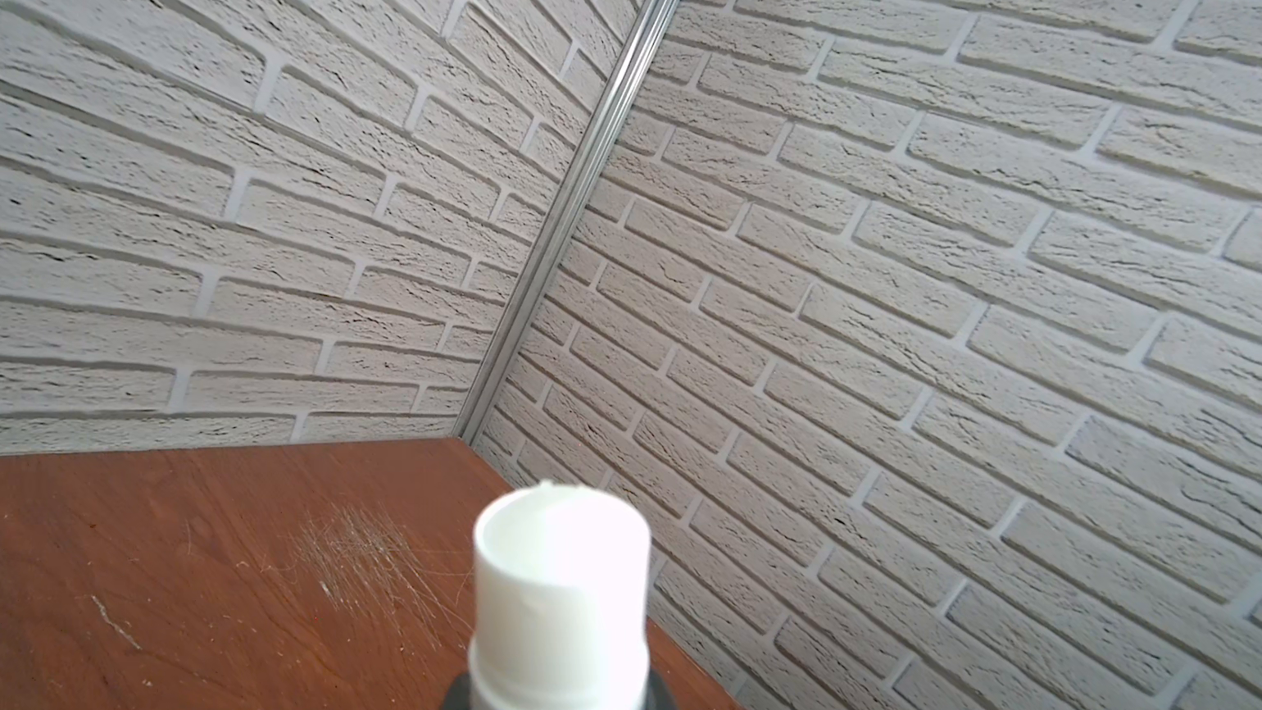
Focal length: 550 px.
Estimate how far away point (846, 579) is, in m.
0.609
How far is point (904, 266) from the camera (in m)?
0.585
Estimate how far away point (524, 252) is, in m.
0.815
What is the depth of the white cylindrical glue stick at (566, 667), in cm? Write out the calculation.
True size ≈ 2.3 cm
Opposite edges: (469, 667), (647, 668)
Size in the image = sqrt((647 - 469)^2 + (668 - 667)^2) = 178 px
Depth = focal length * true size / size in the image = 550 * 2.3 / 178 = 7.1 cm
